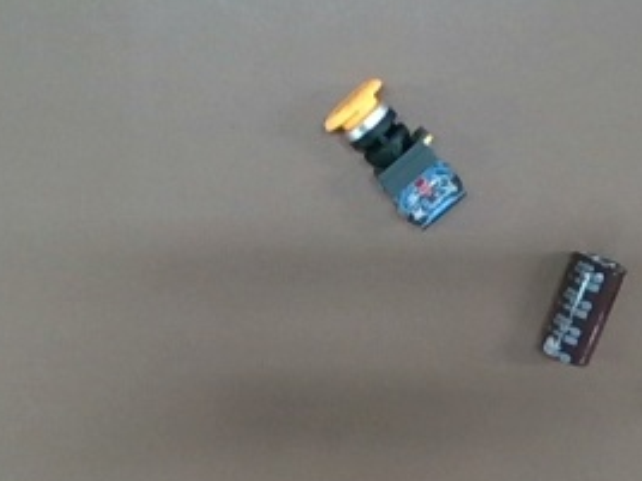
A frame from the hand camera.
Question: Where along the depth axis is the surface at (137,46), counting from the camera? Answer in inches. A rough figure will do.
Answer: The surface at (137,46) sits about 20 in away.

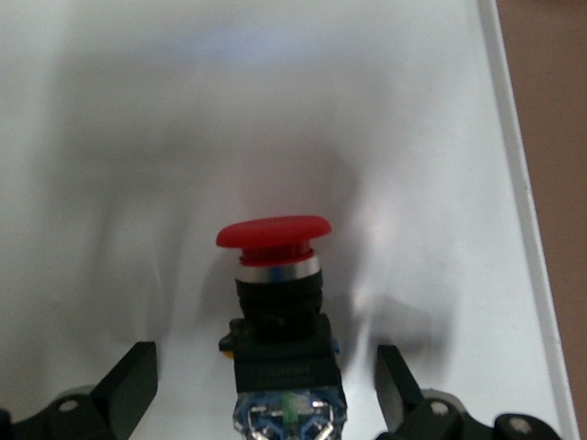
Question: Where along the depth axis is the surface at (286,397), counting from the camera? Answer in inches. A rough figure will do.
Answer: The surface at (286,397) sits about 5 in away.

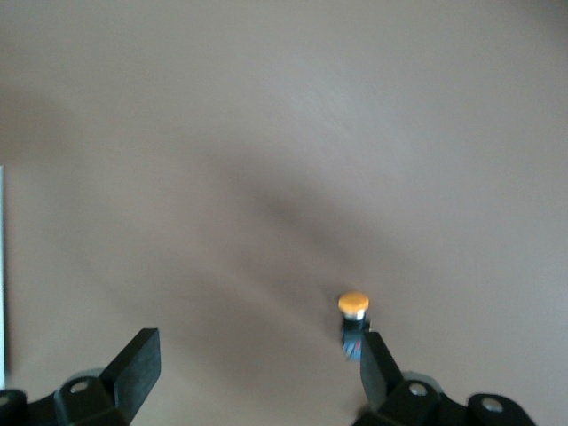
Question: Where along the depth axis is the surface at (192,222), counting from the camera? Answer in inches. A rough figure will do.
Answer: The surface at (192,222) sits about 18 in away.

